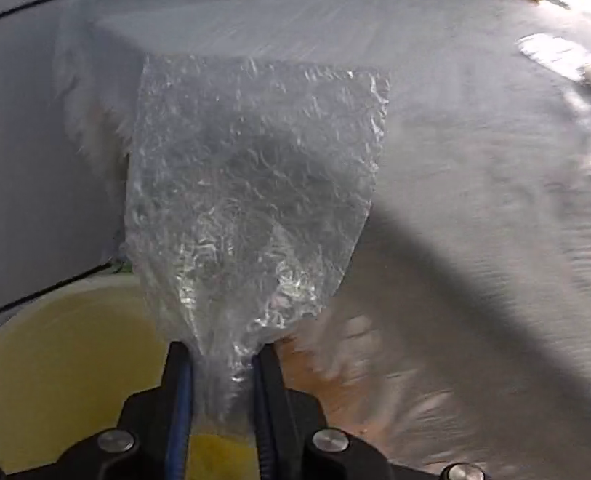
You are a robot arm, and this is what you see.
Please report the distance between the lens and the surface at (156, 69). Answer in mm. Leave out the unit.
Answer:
128
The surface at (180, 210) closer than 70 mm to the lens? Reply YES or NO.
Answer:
NO
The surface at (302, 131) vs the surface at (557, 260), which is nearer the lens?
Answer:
surface at (302, 131)
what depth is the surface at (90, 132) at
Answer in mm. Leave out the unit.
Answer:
651
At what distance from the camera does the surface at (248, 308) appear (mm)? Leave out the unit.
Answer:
118
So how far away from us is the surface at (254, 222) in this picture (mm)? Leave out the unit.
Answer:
125
